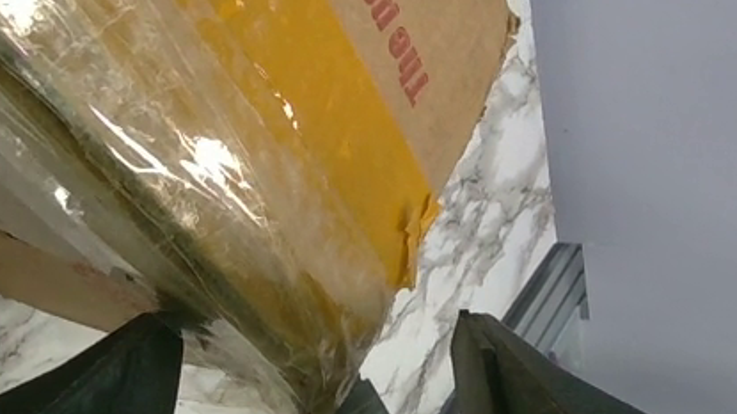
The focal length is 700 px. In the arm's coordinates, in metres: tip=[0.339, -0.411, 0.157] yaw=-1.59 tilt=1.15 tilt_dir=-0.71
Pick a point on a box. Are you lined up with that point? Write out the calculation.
Box: at (151, 57)
Going straight down, the gripper lands at: (317, 327)
Error right in the picture ≈ -0.047 m
Error up in the picture ≈ 0.050 m
Picture right, in the arm's axes = (cos(yaw), sin(yaw)) = (cos(-1.59), sin(-1.59)) = (-0.019, -1.000)
Picture up, in the arm's axes = (-sin(yaw), cos(yaw)) = (1.000, -0.019)
Move = error right × picture right + error up × picture up = -0.047 × (-0.019, -1.000) + 0.050 × (1.000, -0.019) = (0.051, 0.046) m
Target = tip + move = (0.339, -0.411) + (0.051, 0.046) = (0.390, -0.365) m
Distance to move = √(0.051² + 0.046²) = 0.069 m
Lined up (within 0.02 m)? 0.069 ≥ 0.02, so no
